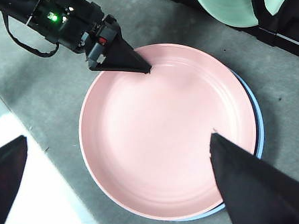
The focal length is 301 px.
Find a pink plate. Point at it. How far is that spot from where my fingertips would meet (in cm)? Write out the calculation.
Where the fingertips would meet: at (121, 144), depth: about 12.3 cm
Pink plate: at (167, 126), depth: about 38.8 cm
Ahead = object depth - fingertip depth = 38.8 - 12.3 = 26.5 cm
Right of the fingertips: about 6.2 cm
Down from the fingertips: about 4.1 cm
Distance = sqrt(ahead^2 + right^2 + down^2) = sqrt(26.5^2 + 6.2^2 + 4.1^2) = 27.5 cm
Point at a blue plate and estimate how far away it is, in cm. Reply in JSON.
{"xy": [259, 126], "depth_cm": 33.0}
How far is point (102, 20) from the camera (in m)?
0.351
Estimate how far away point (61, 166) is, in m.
0.440
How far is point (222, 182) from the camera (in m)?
0.109
